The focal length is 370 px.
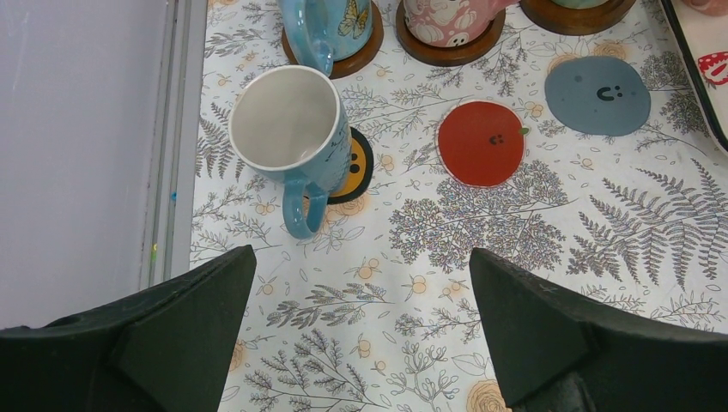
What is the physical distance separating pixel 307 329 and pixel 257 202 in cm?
12.9

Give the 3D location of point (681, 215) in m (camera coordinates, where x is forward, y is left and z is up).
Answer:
(0.294, -0.255, -0.005)

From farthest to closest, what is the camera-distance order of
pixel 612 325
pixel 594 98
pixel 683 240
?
pixel 594 98 → pixel 683 240 → pixel 612 325

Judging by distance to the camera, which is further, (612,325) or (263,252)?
(263,252)

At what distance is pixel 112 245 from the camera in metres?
0.380

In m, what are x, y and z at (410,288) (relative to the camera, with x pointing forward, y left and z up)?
(0.312, -0.038, -0.066)

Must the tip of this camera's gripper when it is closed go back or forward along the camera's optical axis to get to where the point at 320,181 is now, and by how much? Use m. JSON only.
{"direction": "forward", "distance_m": 0.132}

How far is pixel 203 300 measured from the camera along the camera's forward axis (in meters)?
0.104

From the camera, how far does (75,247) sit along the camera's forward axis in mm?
337

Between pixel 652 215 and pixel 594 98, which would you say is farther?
pixel 594 98

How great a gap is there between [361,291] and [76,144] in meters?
0.307

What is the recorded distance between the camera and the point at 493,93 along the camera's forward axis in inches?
13.81

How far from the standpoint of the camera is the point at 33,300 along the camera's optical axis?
0.969 ft

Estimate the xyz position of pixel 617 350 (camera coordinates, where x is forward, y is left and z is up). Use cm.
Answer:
(6.3, -4.4, -2.4)

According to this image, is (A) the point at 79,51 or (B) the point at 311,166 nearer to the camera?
(B) the point at 311,166

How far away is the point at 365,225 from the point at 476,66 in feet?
0.632

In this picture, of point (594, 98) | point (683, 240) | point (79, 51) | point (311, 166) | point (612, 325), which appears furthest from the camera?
point (79, 51)

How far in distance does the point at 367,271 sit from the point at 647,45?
335mm

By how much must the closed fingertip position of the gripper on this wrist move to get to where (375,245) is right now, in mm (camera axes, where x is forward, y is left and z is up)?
(178, -11, -12)

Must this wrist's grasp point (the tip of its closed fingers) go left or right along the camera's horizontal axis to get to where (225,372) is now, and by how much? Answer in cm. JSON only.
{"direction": "left", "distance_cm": 4.4}

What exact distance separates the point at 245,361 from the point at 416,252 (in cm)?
17.5

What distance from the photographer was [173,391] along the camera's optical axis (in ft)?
0.289

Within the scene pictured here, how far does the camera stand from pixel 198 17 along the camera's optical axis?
444 mm

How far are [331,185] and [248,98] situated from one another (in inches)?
3.72

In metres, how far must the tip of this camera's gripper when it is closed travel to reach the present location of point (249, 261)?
0.044

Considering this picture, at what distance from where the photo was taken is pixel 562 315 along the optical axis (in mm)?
81

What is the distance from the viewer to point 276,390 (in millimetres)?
305
